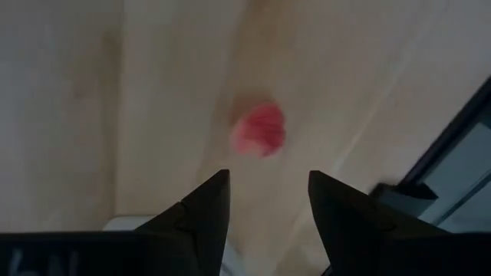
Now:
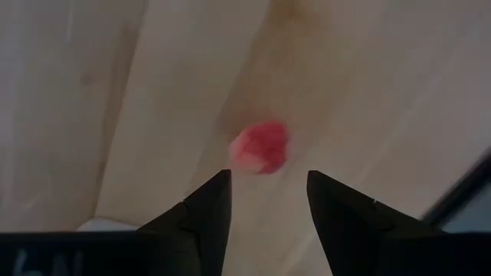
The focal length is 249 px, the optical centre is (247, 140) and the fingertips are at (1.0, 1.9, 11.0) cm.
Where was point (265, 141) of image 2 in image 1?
[262, 126]
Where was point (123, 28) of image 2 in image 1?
[105, 39]
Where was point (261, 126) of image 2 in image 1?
[258, 110]
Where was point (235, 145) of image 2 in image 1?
[235, 133]
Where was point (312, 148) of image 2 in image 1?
[307, 124]
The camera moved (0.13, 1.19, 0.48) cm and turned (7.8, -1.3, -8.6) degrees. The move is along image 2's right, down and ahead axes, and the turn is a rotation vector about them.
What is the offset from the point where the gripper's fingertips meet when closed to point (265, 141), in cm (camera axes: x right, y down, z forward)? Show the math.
Same point in image 1: (262, 126)
Lens distortion: small
Corrected for the turn = (262, 126) rotated by (-7.8, 1.3, 8.6) degrees = (267, 163)
Disparity in y = 163 - 141 = 22 px
Pixels from centre = 163 - 140 = 23 px
Depth = (focal length × move down - pixels from centre × move ahead) / disparity = (249 × 1.19 - 23 × 0.48) / 22 = (296.31 - 11.04) / 22 = 285.27 / 22 = 13.0 cm
Right of the camera = (x - centre x) × depth / focal length = (265 - 247) × 13.0 / 249 = 0.9 cm
Down from the camera = (y - centre y) × depth / focal length = (141 - 140) × 13.0 / 249 = 0.1 cm
Offset = (right, down, depth) - fingertips = (0.9, 0.1, 13.0) - (1.0, 1.9, 11.0) = (-0.1, -1.8, 2.0) cm
Between the fingers? no
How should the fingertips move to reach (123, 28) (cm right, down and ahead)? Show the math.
Same point in image 1: (105, 39)
Lens distortion: small
Corrected for the turn = (105, 39) rotated by (-7.8, 1.3, 8.6) degrees = (132, 59)
Disparity in y = 59 - 28 = 31 px
Pixels from centre = 59 - 140 = -81 px
Depth = (focal length × move down - pixels from centre × move ahead) / disparity = (249 × 1.19 - (-81) × 0.48) / 31 = (296.31 - (-38.88)) / 31 = 335.19 / 31 = 10.8 cm
Right of the camera = (x - centre x) × depth / focal length = (123 - 247) × 10.8 / 249 = -5.4 cm
Down from the camera = (y - centre y) × depth / focal length = (28 - 140) × 10.8 / 249 = -4.9 cm
Offset = (right, down, depth) - fingertips = (-5.4, -4.9, 10.8) - (1.0, 1.9, 11.0) = (-6.4, -6.8, -0.2) cm
Between the fingers? no
